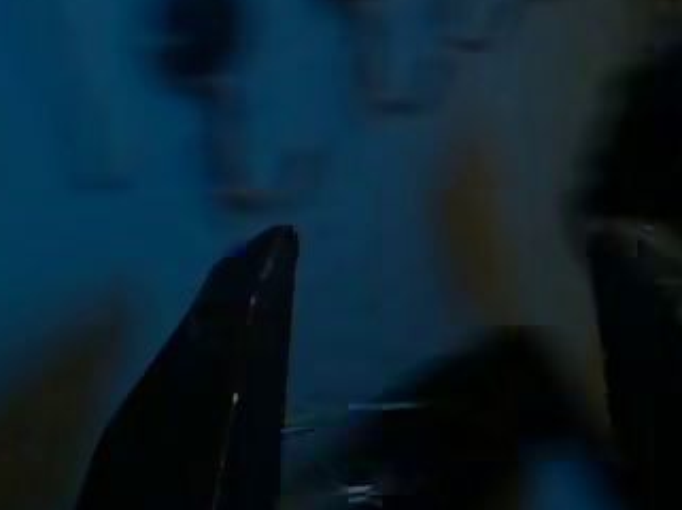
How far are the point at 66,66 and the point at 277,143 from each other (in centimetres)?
4.4

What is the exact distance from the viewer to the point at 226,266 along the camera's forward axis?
0.099 meters

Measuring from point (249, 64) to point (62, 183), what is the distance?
0.129ft

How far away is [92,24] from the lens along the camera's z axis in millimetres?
119

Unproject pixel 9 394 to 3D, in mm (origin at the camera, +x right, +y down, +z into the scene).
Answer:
(-44, 18, 118)

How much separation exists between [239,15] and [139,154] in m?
0.030

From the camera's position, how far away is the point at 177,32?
0.130m

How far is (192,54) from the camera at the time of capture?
13.3 centimetres

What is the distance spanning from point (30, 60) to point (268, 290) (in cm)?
4.8

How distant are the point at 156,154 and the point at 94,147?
1.1cm

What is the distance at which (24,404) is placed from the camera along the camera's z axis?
0.119 metres

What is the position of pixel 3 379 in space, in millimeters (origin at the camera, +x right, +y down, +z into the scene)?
(-44, 16, 117)

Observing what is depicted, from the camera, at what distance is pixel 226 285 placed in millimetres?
94

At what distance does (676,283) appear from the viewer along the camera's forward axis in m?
0.086

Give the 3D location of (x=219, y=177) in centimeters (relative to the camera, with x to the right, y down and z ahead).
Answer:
(-2.0, -1.3, 14.2)

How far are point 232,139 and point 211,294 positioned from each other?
0.055 meters

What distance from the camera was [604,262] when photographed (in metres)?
0.102

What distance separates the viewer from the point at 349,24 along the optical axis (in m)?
0.164
